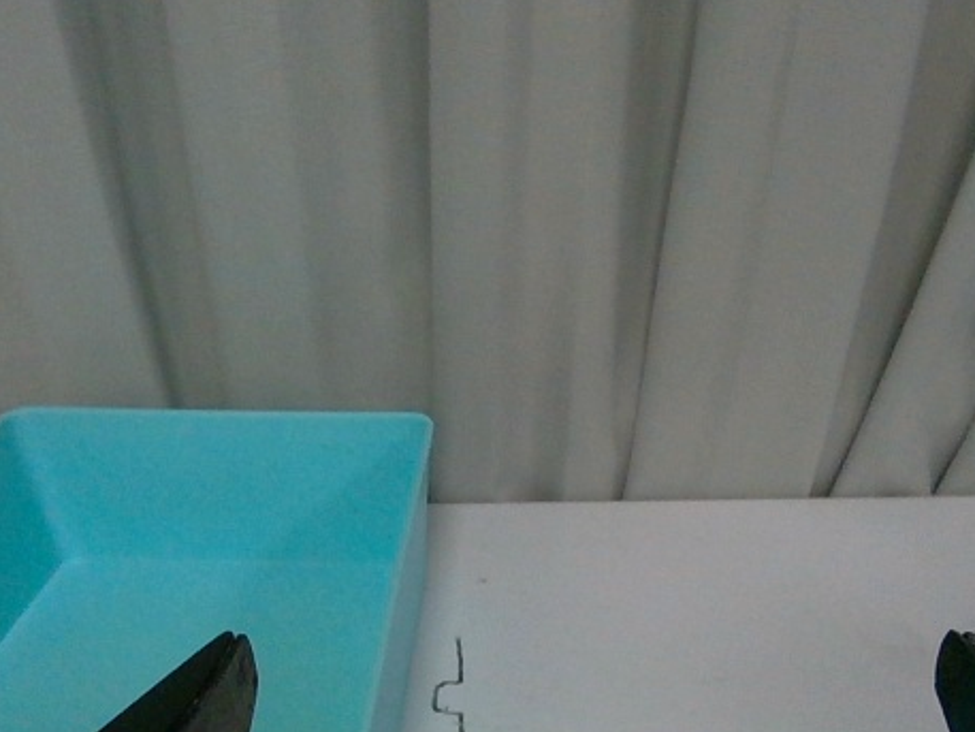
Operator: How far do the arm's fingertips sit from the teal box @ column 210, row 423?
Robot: 40.7cm away.
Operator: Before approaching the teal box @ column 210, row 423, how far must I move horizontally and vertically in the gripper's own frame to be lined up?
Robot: The gripper should go 17.2cm left and 14.7cm down.
